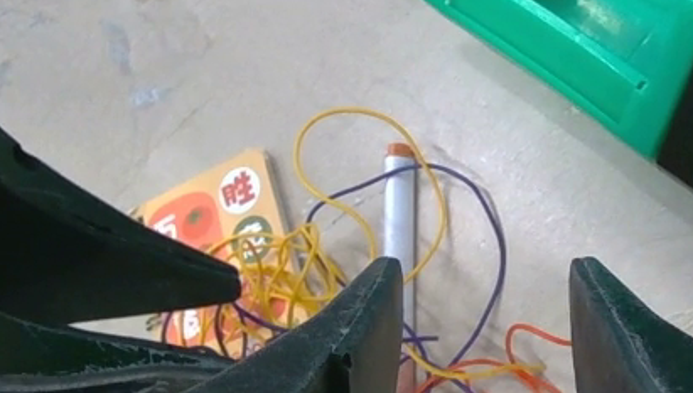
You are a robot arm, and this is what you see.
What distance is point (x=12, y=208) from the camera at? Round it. 21 cm or so.
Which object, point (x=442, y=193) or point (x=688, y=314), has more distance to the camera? point (x=442, y=193)
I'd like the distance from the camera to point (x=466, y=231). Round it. I'd estimate 30 cm.
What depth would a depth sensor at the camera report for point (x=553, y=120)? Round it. Around 29 cm.
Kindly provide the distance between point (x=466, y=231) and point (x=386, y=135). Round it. About 6 cm apart.
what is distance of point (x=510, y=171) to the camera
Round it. 30 cm.
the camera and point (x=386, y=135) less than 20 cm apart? No.
